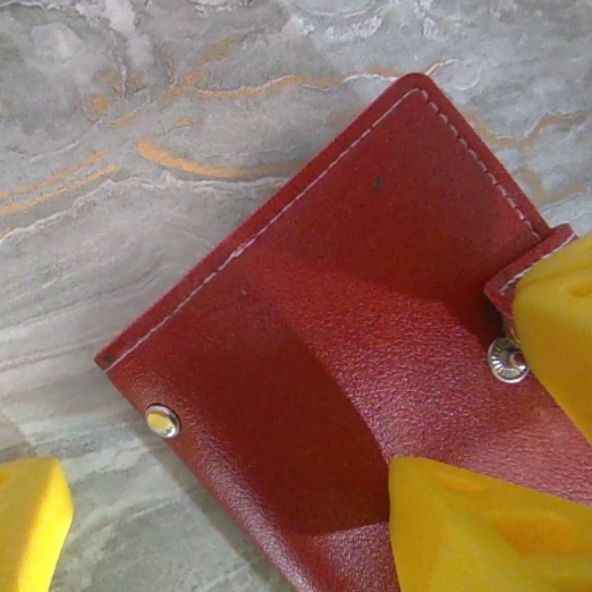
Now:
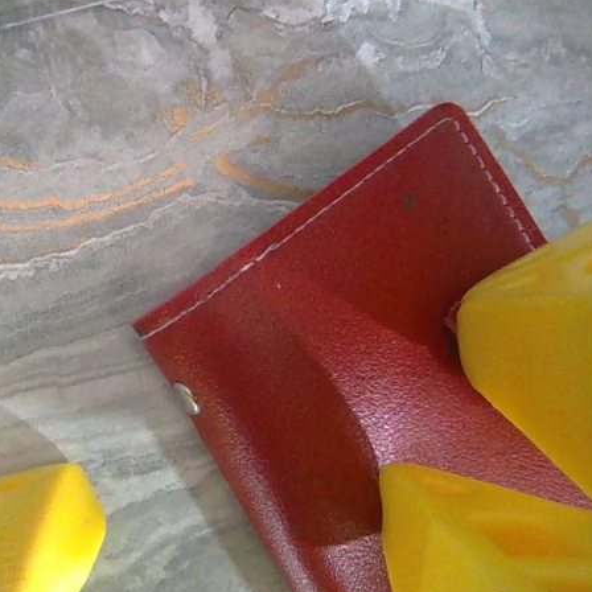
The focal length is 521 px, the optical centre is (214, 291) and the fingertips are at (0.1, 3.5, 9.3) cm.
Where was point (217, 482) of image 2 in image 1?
[153, 464]
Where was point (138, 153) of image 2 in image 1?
[59, 144]
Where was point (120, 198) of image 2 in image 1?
[43, 189]
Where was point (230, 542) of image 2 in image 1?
[169, 521]
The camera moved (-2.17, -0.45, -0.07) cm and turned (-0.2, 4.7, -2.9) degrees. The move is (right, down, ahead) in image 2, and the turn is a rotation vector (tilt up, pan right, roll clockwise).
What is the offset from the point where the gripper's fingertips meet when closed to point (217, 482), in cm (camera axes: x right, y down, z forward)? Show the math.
Same point in image 1: (153, 464)
Lens distortion: small
Without the rotation = (153, 464) rotated by (0.2, -4.7, 2.9) degrees = (100, 460)
Disparity in x = 100 - 217 = -117 px
Pixels from centre = 100 - 214 = -114 px
Depth = (focal length × move right - pixels from centre × move ahead) / disparity = (521 × (-2.17) - (-114) × (-0.07)) / (-117) = (-1130.57 - 7.98) / (-117) = -1138.55 / (-117) = 9.7 cm
Right of the camera = (x - centre x) × depth / focal length = (217 - 214) × 9.7 / 521 = 0.1 cm
Down from the camera = (y - centre y) × depth / focal length = (482 - 291) × 9.7 / 521 = 3.6 cm
Offset = (right, down, depth) - fingertips = (0.1, 3.6, 9.7) - (0.1, 3.5, 9.3) = (0.0, 0.1, 0.4) cm
Would the fingertips close on that exact spot? yes
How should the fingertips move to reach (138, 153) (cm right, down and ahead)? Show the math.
Same point in image 1: (59, 144)
Lens distortion: small
Without the rotation = (59, 144) rotated by (0.2, -4.7, 2.9) degrees = (19, 129)
Disparity in x = 19 - 138 = -119 px
Pixels from centre = 19 - 214 = -195 px
Depth = (focal length × move right - pixels from centre × move ahead) / disparity = (521 × (-2.17) - (-195) × (-0.07)) / (-119) = (-1130.57 - 13.65) / (-119) = -1144.22 / (-119) = 9.6 cm
Right of the camera = (x - centre x) × depth / focal length = (138 - 214) × 9.6 / 521 = -1.4 cm
Down from the camera = (y - centre y) × depth / focal length = (153 - 291) × 9.6 / 521 = -2.5 cm
Offset = (right, down, depth) - fingertips = (-1.4, -2.5, 9.6) - (0.1, 3.5, 9.3) = (-1.5, -6.0, 0.3) cm
Would the fingertips close on that exact spot? no
